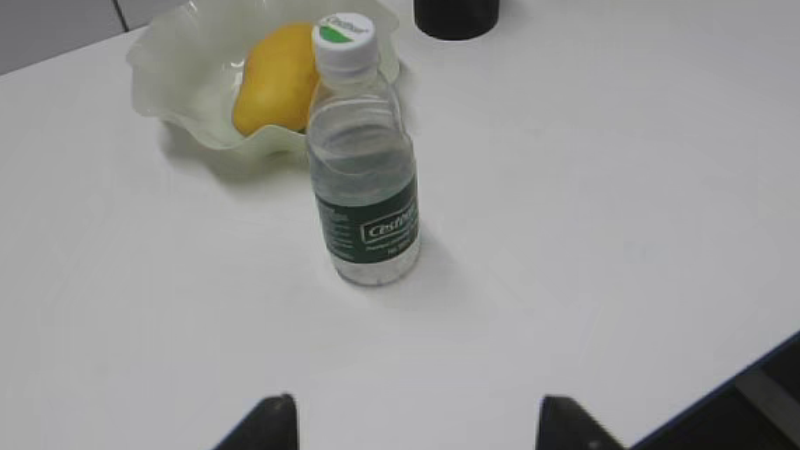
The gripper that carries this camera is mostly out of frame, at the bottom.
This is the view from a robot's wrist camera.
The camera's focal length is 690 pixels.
- In the left-right direction, how far is the bottle at (360, 145) from the fingers (mm)? Roughly is fine. Write numbers in words.
- twenty-four millimetres to the left
- Left/right offset of the mango with respect to the end effector (mm)? Roughly is fine. Write numbers in words.
- ninety-two millimetres to the left
- How far off is the white-green cap from the hand's fingertips (mm)? Roughly is fine. Write numbers in words.
- two hundred forty-one millimetres
- How far forward along the approach axis does the bottle at (360, 145) sit relative to the gripper's fingertips (mm)? Roughly is fine. Write numbers in words.
- two hundred fifty millimetres
- which way in the cam pic up or down so the jaws face the mango
- up
